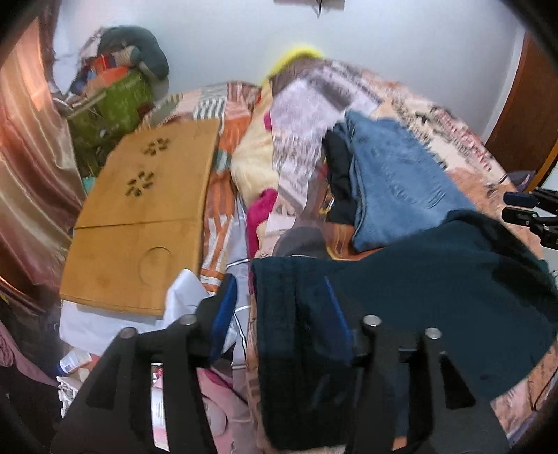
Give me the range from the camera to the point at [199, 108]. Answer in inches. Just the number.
24.7

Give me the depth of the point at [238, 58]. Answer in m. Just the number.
1.025

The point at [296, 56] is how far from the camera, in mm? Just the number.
1038

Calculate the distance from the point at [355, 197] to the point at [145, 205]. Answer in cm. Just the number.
38.0

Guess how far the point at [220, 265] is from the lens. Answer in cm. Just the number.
35.0

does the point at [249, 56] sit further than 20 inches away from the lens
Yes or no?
yes

